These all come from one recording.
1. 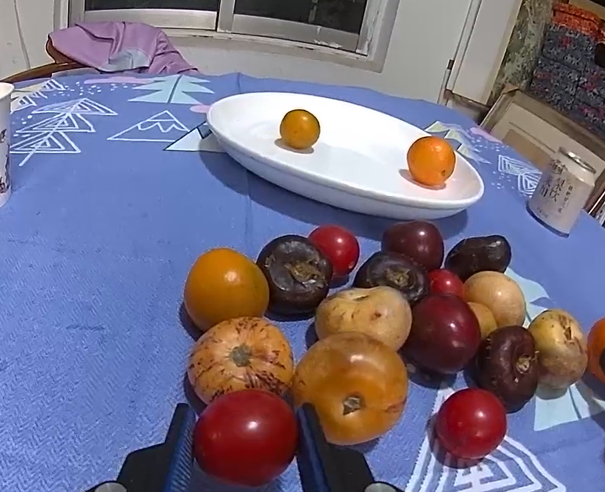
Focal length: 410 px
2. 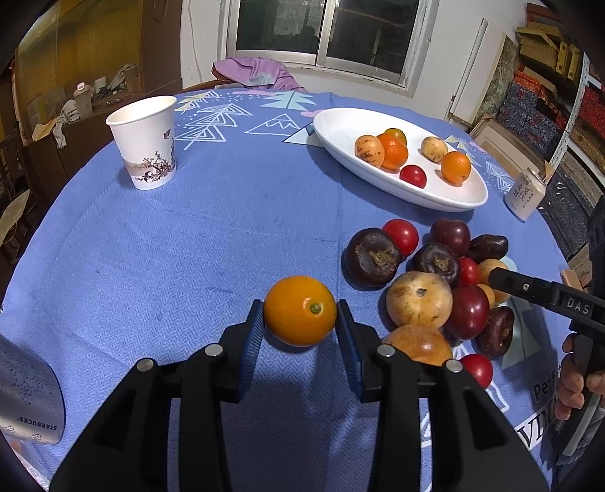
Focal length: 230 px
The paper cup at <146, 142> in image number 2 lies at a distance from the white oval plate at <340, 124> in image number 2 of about 26.6 centimetres.
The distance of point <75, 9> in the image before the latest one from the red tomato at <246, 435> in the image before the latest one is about 159.8 centimetres.
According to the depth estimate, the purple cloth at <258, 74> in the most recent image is 80.2 centimetres from the camera.
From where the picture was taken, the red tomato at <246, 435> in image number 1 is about 9.7 centimetres away.
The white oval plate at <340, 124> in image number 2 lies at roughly 31.0 centimetres from the camera.
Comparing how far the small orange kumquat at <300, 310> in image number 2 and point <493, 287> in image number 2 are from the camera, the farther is point <493, 287> in image number 2.
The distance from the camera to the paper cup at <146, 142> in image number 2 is 16.0 centimetres.
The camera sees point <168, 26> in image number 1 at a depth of 129.5 centimetres.
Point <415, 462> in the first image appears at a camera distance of 15.2 centimetres.
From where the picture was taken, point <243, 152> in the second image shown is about 25.5 centimetres away.
